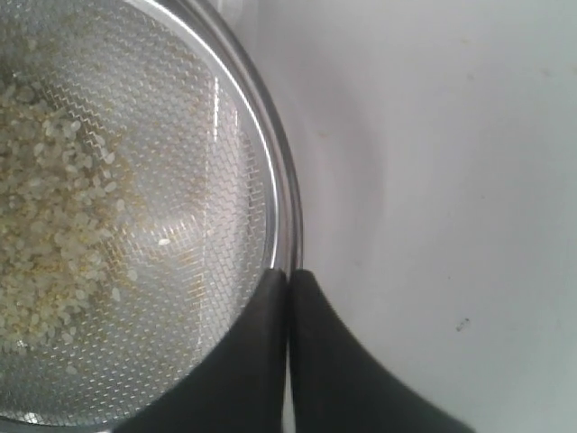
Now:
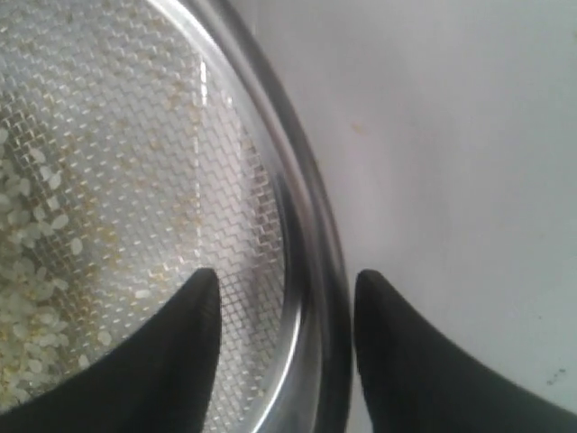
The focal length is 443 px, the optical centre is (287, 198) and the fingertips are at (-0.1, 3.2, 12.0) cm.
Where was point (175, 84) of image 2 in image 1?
[198, 96]
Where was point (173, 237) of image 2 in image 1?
[188, 202]
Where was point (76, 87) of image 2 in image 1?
[132, 96]
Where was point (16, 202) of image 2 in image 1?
[81, 172]
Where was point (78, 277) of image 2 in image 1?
[118, 229]
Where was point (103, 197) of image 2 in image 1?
[142, 171]
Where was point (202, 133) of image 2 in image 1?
[214, 129]
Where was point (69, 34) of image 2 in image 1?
[131, 61]
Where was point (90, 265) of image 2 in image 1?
[127, 221]
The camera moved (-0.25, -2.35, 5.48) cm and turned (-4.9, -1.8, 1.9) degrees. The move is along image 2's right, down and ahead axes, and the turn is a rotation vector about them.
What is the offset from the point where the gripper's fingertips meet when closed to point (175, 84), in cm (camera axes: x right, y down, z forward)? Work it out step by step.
Same point in image 1: (198, 96)
Lens distortion: small
With the camera's turn undone = (198, 96) rotated by (4.9, 1.8, -1.9) degrees = (206, 59)
Disparity in x = 206 − 175 = 31 px
Pixels from centre = 206 − 287 = -81 px
Depth = (focal length × move right − pixels from centre × move ahead) ÷ disparity = (443 × (-0.25) − (-81) × 5.48) ÷ 31 = (-110.75 − (-443.88)) ÷ 31 = 333.13 ÷ 31 = 10.7 cm
Right of the camera = (x − centre x) × depth ÷ focal length = (175 − 287) × 10.7 ÷ 443 = -2.7 cm
Down from the camera = (y − centre y) × depth ÷ focal length = (84 − 198) × 10.7 ÷ 443 = -2.8 cm
Offset = (right, down, depth) − fingertips = (-2.7, -2.8, 10.7) − (-0.1, 3.2, 12.0) = (-2.6, -6.0, -1.3) cm
Between the fingers? no
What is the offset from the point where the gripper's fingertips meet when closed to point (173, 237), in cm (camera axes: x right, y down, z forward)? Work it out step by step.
Same point in image 1: (188, 202)
Lens distortion: small
With the camera's turn undone = (188, 202) rotated by (4.9, 1.8, -1.9) degrees = (202, 167)
Disparity in y = 167 − 237 = -70 px
Pixels from centre = 167 − 198 = -31 px
Depth = (focal length × move down − pixels from centre × move ahead) ÷ disparity = (443 × (-2.35) − (-31) × 5.48) ÷ (-70) = (-1041.05 − (-169.88)) ÷ (-70) = -871.17 ÷ (-70) = 12.4 cm
Right of the camera = (x − centre x) × depth ÷ focal length = (173 − 287) × 12.4 ÷ 443 = -3.2 cm
Down from the camera = (y − centre y) × depth ÷ focal length = (237 − 198) × 12.4 ÷ 443 = 1.1 cm
Offset = (right, down, depth) − fingertips = (-3.2, 1.1, 12.4) − (-0.1, 3.2, 12.0) = (-3.1, -2.1, 0.4) cm
Between the fingers? maybe
